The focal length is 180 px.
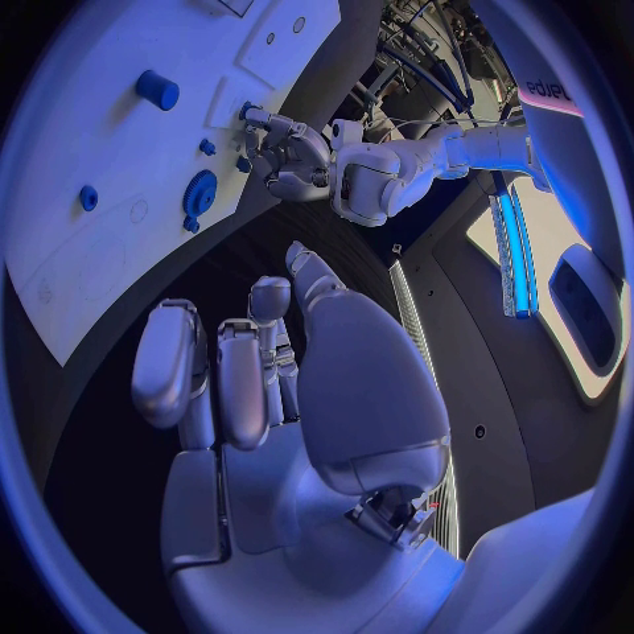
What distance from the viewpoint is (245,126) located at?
0.19m

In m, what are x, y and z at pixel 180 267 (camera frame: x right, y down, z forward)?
(-0.259, -0.079, 0.291)

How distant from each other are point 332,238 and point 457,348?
157.3 centimetres

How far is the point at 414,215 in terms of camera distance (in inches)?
94.63

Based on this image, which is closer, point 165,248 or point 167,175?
point 167,175

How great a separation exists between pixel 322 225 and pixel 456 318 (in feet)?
5.37

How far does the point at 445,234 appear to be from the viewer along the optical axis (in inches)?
77.40

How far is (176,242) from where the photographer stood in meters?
0.22

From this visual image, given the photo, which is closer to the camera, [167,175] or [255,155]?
[167,175]

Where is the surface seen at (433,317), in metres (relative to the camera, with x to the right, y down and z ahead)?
(1.327, 0.003, 1.659)

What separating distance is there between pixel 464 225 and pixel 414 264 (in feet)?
2.84

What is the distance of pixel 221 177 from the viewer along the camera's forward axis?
0.23 metres

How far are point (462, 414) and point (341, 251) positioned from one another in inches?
68.10

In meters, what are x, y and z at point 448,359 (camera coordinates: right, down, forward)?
(1.249, 0.311, 1.321)

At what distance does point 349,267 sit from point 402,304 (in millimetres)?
894

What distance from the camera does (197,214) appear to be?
0.701ft

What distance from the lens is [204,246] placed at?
34.0 centimetres

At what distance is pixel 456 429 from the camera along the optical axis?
100.0 centimetres

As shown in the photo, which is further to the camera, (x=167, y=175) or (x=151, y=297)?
(x=151, y=297)

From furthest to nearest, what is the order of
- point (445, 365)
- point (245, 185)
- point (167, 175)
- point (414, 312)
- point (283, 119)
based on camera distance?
point (414, 312) > point (445, 365) > point (245, 185) > point (283, 119) > point (167, 175)

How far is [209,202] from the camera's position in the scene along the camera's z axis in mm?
218

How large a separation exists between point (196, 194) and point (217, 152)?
0.06 metres

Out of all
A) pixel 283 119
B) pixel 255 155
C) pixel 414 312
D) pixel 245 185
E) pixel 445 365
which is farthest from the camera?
pixel 414 312
